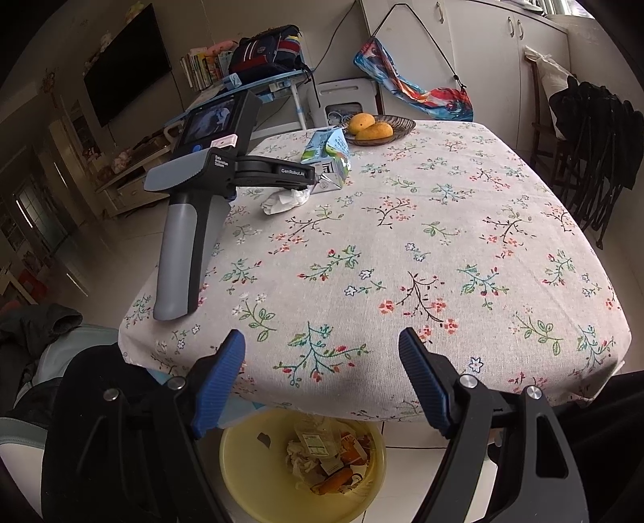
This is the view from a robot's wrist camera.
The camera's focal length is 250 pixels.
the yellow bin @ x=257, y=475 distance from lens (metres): 0.28
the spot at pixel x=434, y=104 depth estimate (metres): 0.90
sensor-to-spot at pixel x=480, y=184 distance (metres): 0.23
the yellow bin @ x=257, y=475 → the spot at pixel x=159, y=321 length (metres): 0.29
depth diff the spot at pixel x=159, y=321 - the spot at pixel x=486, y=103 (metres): -0.64
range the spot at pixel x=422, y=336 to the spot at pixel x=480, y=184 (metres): 0.21
